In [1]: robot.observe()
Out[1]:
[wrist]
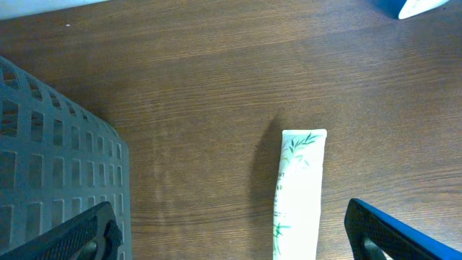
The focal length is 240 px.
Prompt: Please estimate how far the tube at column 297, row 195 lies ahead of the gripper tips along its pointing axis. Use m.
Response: 0.160 m.

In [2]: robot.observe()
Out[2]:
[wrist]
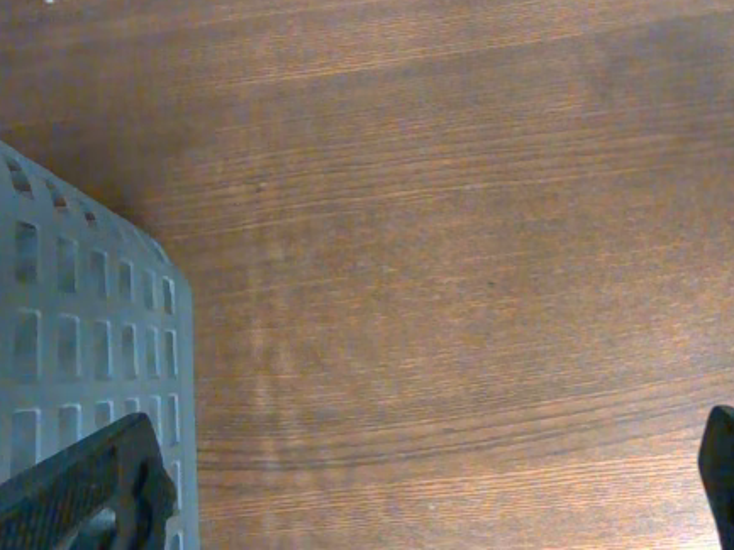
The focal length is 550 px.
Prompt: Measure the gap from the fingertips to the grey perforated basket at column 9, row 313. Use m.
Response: 0.185 m.

